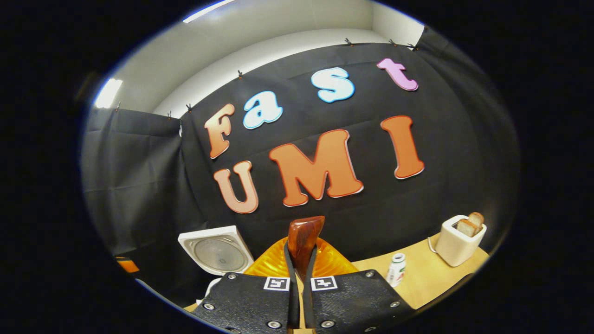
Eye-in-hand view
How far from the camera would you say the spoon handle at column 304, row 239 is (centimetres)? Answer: 10.3cm
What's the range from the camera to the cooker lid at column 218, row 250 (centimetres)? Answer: 36.0cm
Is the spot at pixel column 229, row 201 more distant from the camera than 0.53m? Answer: yes
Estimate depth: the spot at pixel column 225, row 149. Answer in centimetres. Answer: 77.7cm
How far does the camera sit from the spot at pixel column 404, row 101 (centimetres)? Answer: 49.7cm
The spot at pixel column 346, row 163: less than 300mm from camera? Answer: no
